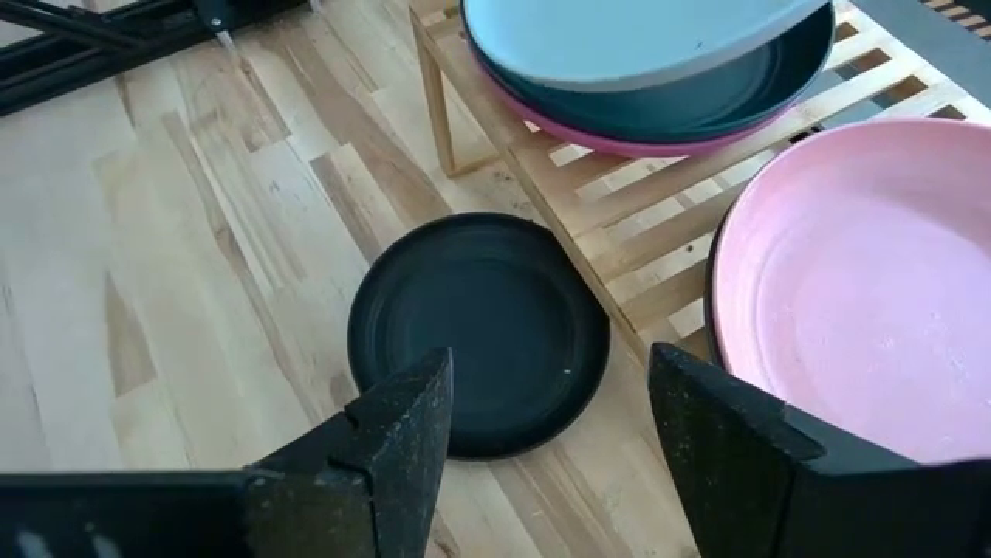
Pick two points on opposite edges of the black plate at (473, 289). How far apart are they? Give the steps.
Real size ≈ 19.8 cm
Edge pixels: (381, 256), (584, 406)
Size in pixels = √((584 - 381)² + (406 - 256)²) = 252 px
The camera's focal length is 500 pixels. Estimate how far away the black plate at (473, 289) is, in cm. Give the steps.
Distance from the camera = focal length × real size / size in pixels = 500 × 19.8 / 252 = 39.3 cm
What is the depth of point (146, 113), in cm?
51.6
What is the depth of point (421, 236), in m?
0.42
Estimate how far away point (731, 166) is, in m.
0.27
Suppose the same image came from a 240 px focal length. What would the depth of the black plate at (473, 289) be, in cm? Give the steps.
Distance from the camera = focal length × real size / size in pixels = 240 × 19.8 / 252 = 18.9 cm
